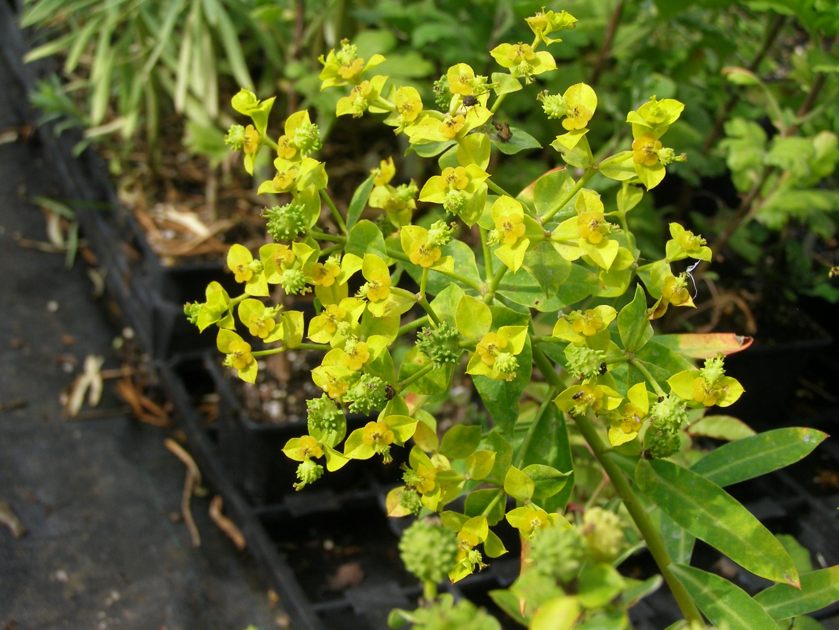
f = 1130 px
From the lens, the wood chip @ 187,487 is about 62.3 centimeters away.
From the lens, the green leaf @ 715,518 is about 34.5 centimeters away.
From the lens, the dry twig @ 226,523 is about 60.3 centimeters away.
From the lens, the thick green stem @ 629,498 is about 35.2 centimeters away.
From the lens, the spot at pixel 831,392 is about 66.2 centimeters away.
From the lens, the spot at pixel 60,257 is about 77.6 centimeters away.
